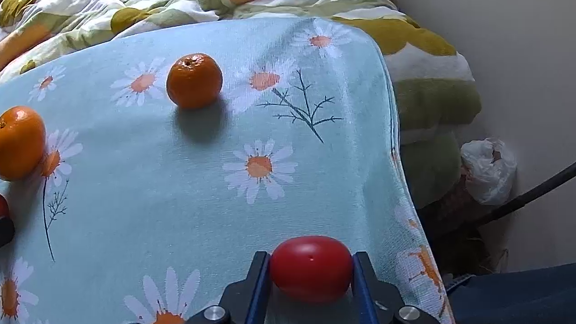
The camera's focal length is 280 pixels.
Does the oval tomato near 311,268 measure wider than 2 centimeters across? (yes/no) Yes.
